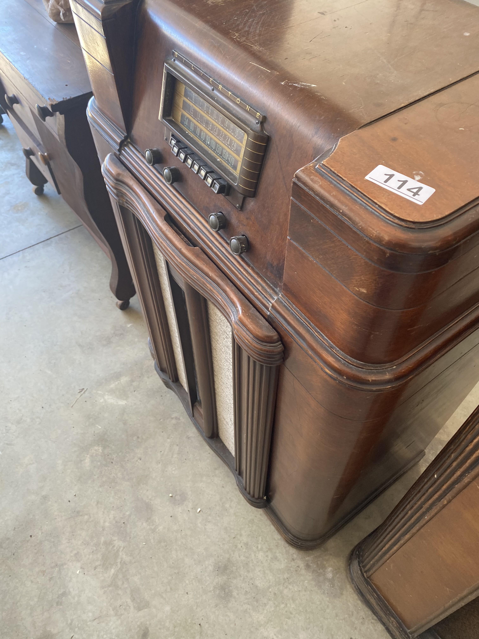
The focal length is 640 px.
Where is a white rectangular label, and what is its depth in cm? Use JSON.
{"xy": [400, 184], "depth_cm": 80.1}
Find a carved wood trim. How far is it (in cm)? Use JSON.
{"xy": [196, 268], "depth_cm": 112.3}
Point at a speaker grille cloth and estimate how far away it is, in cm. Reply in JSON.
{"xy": [223, 374], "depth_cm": 139.0}
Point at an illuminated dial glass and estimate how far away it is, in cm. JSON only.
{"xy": [209, 127], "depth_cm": 103.8}
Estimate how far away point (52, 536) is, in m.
1.624
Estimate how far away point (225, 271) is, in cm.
110.6
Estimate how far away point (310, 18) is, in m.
1.055
